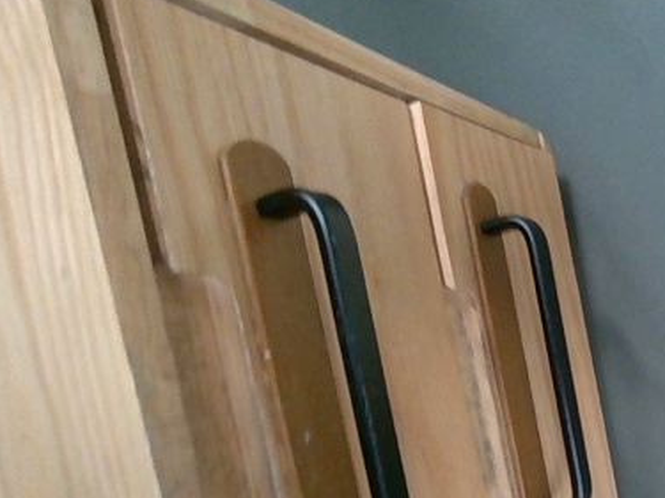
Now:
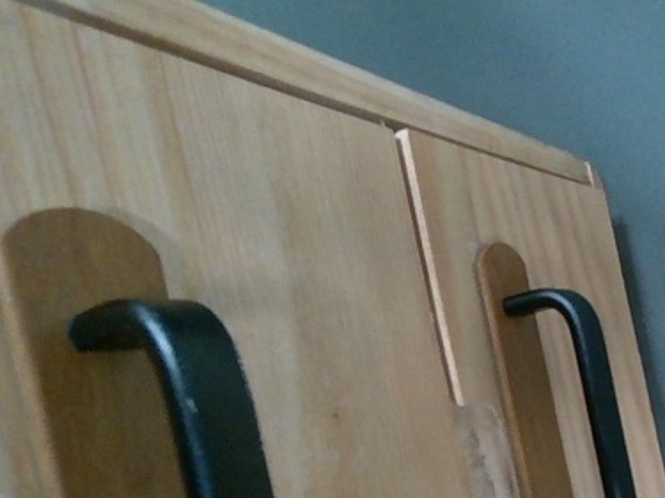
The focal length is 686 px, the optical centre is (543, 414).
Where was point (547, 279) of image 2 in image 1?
[510, 211]
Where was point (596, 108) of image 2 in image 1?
[546, 91]
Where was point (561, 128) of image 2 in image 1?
[519, 105]
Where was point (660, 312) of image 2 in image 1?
[592, 249]
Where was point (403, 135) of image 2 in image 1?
[416, 106]
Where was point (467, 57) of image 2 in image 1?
[445, 44]
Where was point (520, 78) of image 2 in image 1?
[487, 64]
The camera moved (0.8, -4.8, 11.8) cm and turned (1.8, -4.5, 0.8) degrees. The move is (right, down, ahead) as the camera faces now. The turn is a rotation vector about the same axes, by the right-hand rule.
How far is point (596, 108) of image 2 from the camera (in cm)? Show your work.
Match in image 1: (546, 91)
Lens distortion: small
Without the rotation = (546, 91) rotated by (-1.8, 4.5, -0.8) degrees = (595, 116)
Shift in y = 116 − 108 = 8 px, too small to triangulate
Depth ≈ 36.5 cm
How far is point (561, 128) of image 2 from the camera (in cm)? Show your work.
Match in image 1: (519, 105)
Lens distortion: small
Without the rotation = (519, 105) rotated by (-1.8, 4.5, -0.8) degrees = (569, 131)
Shift in x = 569 − 561 = 8 px, too small to triangulate
Depth ≈ 37.7 cm
